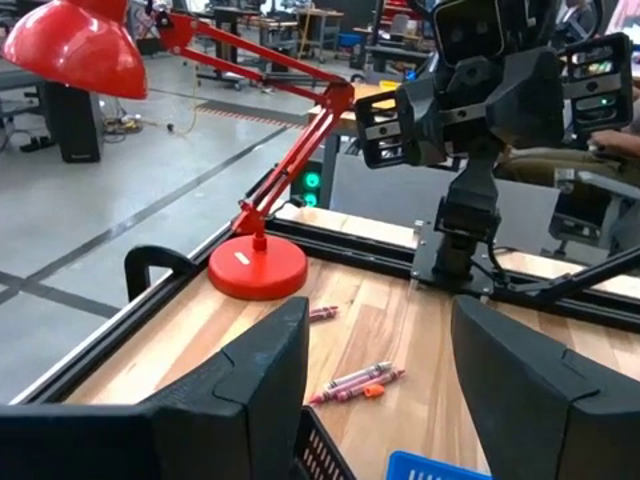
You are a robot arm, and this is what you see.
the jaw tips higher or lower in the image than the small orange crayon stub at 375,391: Higher.
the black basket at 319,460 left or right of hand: Left.
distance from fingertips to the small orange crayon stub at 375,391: 39.8 cm.
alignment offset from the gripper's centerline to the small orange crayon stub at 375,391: Right 2.3 cm; down 26.3 cm.
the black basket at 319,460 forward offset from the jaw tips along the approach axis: 19.1 cm.
